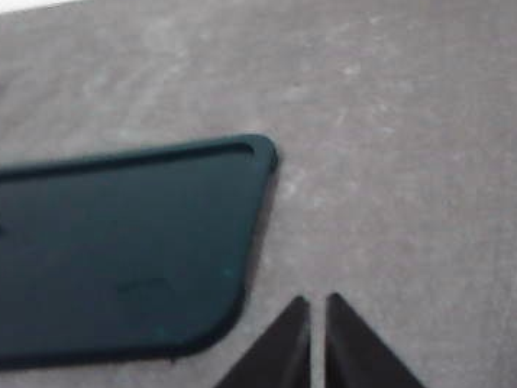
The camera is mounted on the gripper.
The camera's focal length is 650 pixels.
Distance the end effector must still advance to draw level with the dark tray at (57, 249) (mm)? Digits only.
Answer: 213
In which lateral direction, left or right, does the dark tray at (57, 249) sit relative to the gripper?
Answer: left
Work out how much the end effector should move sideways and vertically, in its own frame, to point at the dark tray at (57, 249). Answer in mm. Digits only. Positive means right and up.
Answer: -141, -104
